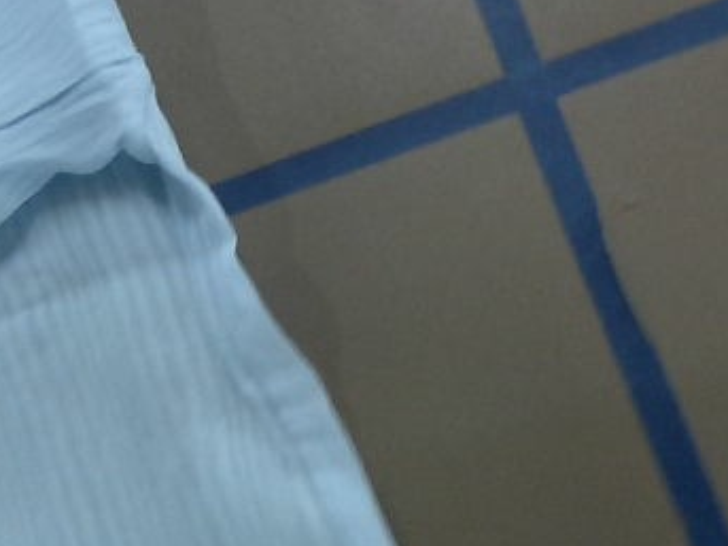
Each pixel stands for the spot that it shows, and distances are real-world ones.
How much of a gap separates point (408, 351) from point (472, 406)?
0.021 meters

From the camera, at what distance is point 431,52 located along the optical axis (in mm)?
258

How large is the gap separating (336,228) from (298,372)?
0.039 metres

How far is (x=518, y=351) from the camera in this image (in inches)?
9.41

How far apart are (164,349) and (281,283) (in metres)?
0.034

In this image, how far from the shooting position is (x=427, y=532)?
233 mm

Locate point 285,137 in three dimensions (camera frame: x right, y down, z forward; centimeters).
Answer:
(-2.1, -3.6, 25.9)

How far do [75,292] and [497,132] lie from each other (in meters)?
0.118

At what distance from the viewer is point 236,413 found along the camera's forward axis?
0.244m

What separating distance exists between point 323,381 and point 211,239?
46mm

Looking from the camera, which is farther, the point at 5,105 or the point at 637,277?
the point at 5,105

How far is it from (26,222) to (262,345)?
7.4 cm

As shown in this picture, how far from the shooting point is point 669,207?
24.1cm

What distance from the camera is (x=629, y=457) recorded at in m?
0.230

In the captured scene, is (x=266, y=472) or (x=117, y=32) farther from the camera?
(x=117, y=32)

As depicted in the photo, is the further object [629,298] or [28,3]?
[28,3]

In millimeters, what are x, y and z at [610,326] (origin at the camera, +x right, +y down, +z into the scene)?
(59, 13, 237)

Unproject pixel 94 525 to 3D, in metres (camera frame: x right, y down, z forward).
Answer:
(-0.068, 0.064, 0.244)

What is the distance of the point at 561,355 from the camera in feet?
0.778

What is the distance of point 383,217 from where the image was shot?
9.87 inches

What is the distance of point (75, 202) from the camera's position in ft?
0.852
